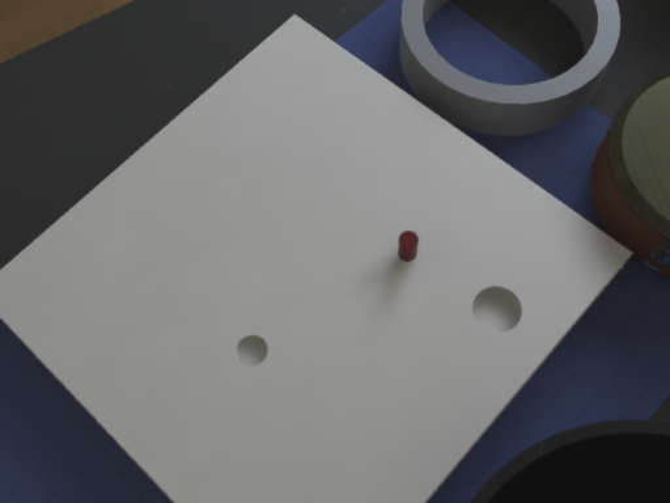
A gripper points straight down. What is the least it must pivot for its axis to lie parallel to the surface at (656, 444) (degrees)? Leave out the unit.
10
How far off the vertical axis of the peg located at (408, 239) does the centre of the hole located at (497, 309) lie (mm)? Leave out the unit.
40
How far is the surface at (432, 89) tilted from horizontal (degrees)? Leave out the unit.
90
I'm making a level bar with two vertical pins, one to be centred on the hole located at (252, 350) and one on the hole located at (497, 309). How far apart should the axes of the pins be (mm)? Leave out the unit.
93
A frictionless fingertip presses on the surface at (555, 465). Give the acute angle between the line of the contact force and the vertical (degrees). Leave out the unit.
71
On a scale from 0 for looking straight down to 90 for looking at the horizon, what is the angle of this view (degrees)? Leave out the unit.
24
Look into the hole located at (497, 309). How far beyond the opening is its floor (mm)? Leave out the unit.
5
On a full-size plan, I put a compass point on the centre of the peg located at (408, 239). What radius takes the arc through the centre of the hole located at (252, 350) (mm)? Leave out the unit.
70
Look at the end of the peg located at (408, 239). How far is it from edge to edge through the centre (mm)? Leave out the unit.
7
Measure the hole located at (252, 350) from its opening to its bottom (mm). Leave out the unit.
4
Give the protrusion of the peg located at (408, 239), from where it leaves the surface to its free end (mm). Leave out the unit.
12
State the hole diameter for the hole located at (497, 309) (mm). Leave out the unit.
18
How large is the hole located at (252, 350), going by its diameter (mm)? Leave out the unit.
12
